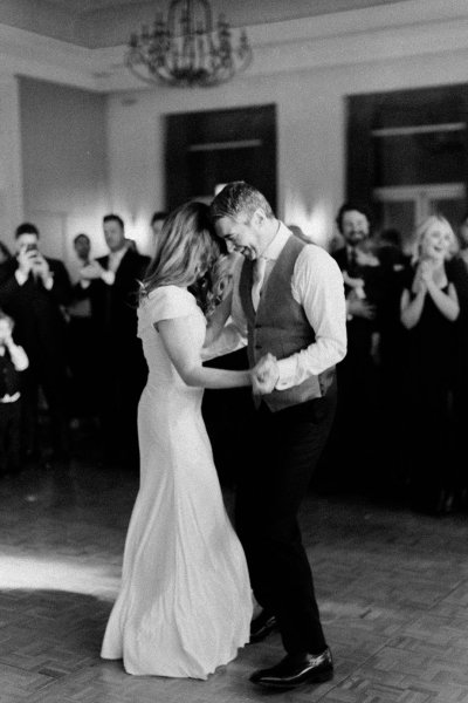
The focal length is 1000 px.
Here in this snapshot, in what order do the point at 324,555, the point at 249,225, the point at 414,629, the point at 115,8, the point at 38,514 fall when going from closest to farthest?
the point at 249,225, the point at 414,629, the point at 324,555, the point at 38,514, the point at 115,8

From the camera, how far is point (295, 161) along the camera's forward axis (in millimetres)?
9828

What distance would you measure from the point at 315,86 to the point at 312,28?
29.4 inches

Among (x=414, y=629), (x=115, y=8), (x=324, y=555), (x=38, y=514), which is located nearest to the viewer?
(x=414, y=629)

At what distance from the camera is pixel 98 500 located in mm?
5434

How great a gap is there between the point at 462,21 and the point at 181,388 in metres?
6.42

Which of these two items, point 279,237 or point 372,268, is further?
point 372,268

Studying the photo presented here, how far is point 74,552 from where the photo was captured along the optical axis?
4.46 m

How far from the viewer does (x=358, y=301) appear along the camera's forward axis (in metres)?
5.26

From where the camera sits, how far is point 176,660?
303 cm

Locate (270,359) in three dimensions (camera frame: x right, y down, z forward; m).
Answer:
(0.10, 0.02, 2.70)

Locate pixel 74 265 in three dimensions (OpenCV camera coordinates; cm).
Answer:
(-167, -90, 1050)

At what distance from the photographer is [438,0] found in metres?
8.22

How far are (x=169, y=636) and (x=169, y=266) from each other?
1.12 metres

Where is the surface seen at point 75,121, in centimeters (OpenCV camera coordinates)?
(-166, -240, 1046)

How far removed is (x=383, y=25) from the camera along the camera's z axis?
8.61 metres

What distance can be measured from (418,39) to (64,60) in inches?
134

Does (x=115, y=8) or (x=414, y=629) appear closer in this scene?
(x=414, y=629)

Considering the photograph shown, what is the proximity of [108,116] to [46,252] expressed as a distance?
1.80m

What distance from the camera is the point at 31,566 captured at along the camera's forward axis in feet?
13.9

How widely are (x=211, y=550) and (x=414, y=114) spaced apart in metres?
6.93

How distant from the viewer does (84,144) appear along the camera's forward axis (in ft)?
34.9
